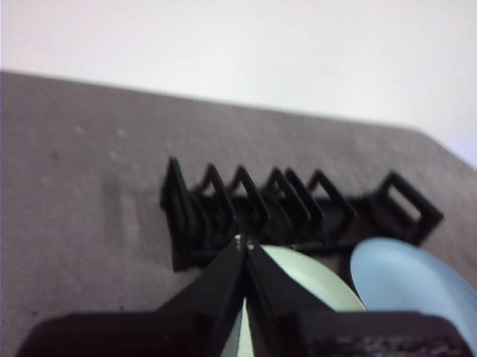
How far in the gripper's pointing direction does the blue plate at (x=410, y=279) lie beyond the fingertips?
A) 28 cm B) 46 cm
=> A
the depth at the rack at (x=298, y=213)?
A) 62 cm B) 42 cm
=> B
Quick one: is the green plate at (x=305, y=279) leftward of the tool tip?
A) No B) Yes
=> A
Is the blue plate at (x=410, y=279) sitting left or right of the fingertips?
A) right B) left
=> A
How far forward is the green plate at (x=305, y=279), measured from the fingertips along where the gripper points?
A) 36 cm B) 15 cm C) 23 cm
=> C
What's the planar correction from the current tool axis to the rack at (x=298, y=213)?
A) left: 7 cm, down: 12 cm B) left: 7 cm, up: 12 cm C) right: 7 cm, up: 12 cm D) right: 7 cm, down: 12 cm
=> D
